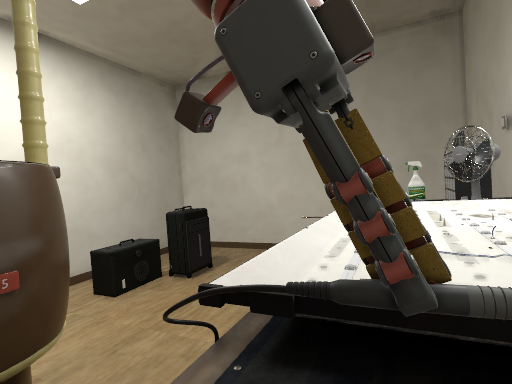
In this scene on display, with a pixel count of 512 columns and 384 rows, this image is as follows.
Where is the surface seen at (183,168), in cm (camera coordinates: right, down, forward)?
(-117.0, -37.9, 478.6)

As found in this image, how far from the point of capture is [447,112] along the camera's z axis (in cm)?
318.6

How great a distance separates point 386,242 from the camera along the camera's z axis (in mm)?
163

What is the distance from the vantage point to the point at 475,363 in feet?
0.97

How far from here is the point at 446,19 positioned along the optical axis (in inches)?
123.76

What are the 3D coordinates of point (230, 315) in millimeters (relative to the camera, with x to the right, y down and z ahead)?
(-185, 898, 2157)

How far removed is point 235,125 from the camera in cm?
432.5

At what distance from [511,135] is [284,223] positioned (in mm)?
2621

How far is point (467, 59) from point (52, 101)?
13.917 ft

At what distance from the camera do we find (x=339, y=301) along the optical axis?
19.7 centimetres

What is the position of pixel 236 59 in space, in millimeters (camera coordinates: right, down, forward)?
(-11, -72, 161)

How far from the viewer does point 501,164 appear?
7.052 feet

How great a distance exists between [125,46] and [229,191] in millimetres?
2241

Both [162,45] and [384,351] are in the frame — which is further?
[162,45]

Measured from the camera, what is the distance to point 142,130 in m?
4.11

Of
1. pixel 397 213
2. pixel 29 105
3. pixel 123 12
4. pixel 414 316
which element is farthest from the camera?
pixel 123 12

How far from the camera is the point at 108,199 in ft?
11.76

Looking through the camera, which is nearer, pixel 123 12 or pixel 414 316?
pixel 414 316

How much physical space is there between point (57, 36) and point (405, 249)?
396.0 centimetres

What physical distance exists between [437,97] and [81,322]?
3.96 m

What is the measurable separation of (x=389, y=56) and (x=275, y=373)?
3.86m

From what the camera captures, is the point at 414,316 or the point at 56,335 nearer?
the point at 414,316

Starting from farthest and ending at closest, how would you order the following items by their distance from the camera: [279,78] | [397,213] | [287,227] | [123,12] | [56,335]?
[287,227]
[123,12]
[56,335]
[397,213]
[279,78]
